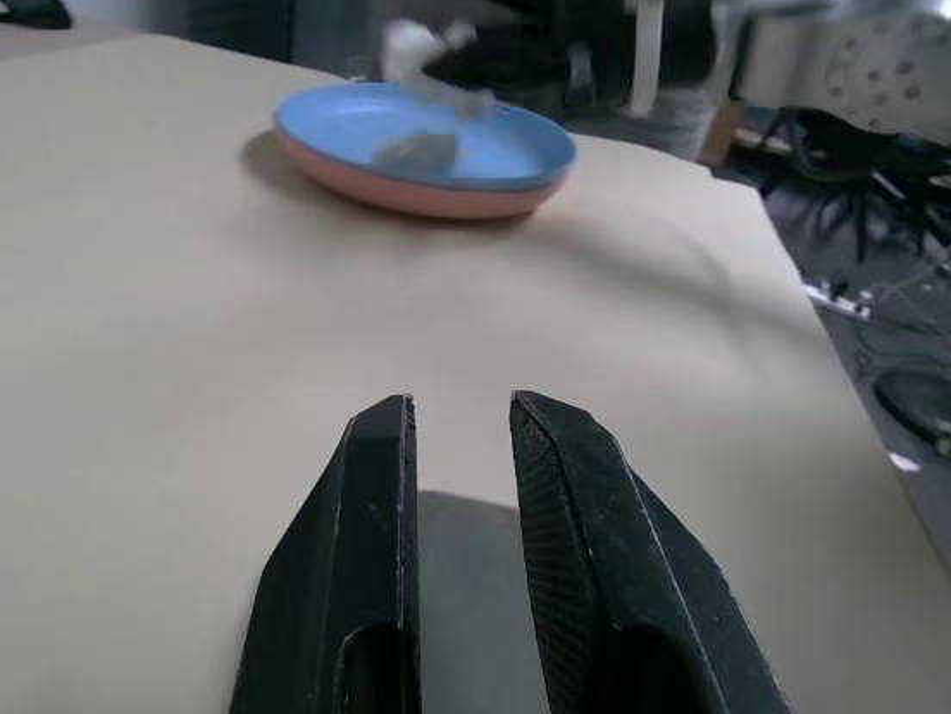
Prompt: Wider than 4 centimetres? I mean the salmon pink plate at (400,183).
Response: Yes

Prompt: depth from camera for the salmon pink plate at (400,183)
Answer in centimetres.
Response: 36.4

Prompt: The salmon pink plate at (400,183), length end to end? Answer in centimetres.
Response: 17.4

